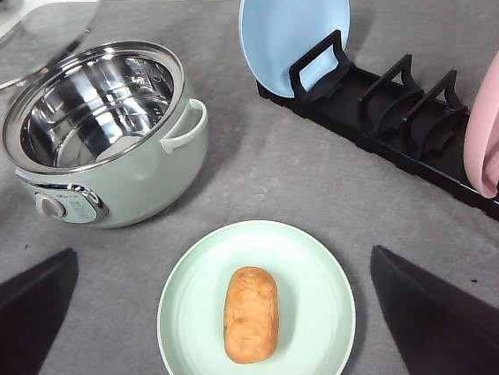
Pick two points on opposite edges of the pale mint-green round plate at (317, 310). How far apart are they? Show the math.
Actual span: about 19.7 cm
Opposite edges: (161, 299), (352, 299)
Span in the image = 352 - 161 = 191 px
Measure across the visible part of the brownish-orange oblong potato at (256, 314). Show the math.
Actual span: about 5.1 cm
Opposite edges: (223, 314), (277, 314)
Span in the image = 277 - 223 = 54 px
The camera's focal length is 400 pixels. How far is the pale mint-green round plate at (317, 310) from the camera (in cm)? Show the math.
Distance = focal length * actual span / span in the image = 400 * 19.7 / 191 = 41.3 cm
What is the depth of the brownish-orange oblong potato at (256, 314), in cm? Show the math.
Distance = focal length * actual span / span in the image = 400 * 5.1 / 54 = 37.8 cm
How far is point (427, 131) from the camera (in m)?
0.492
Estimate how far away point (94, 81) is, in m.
0.571
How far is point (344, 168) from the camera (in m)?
0.517
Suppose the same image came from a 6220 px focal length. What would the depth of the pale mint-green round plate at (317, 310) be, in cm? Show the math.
Distance = focal length * actual span / span in the image = 6220 * 19.7 / 191 = 641.5 cm
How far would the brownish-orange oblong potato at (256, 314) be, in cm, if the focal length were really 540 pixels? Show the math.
Distance = focal length * actual span / span in the image = 540 * 5.1 / 54 = 51.0 cm
